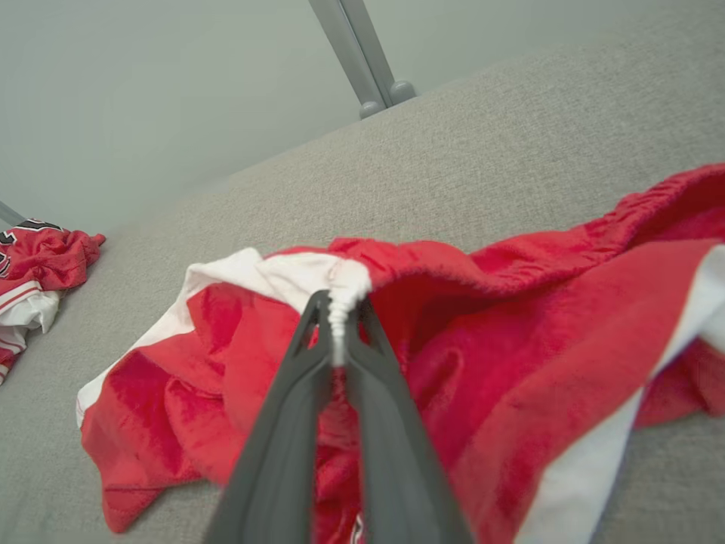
What's the camera's distance to the surface at 415,220? Answer in a sentence. -> In camera coordinates, the surface at 415,220 has a depth of 225 mm.
How much deeper does the surface at 261,35 sit in the image than the surface at 374,397? Answer in a sentence. -> The camera's distance to the surface at 261,35 is greater than its distance to the surface at 374,397 by 484 mm.
Depth estimate for the surface at 384,485, please. Answer in a sentence. -> The surface at 384,485 sits 57 mm from the camera.
Checking: how far is the surface at 415,220 from the surface at 384,485? Answer in a sentence. -> Measured in 3D, the distance from the surface at 415,220 to the surface at 384,485 is 182 mm.
distance camera the surface at 229,23
Answer in a sentence. -> Measured from the camera, the surface at 229,23 is 538 mm away.
